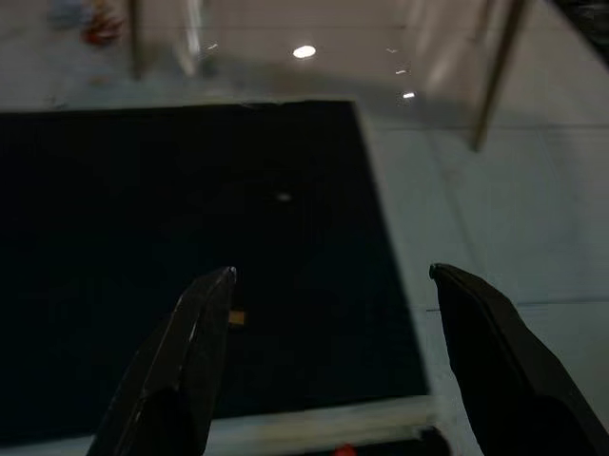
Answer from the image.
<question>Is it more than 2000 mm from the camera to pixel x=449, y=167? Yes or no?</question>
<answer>no</answer>
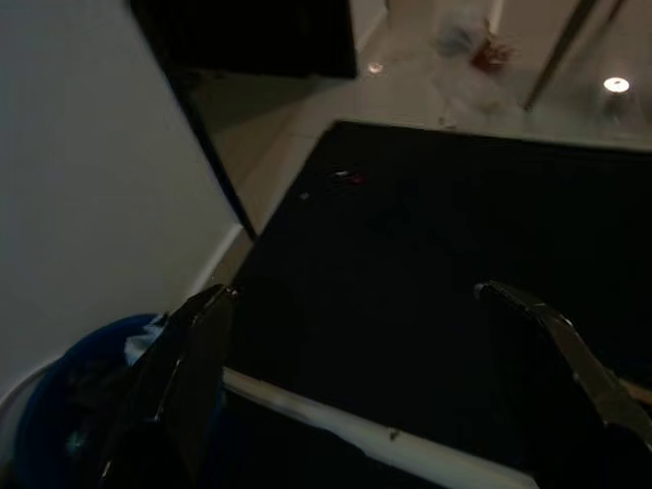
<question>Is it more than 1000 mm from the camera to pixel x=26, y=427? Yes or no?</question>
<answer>no</answer>
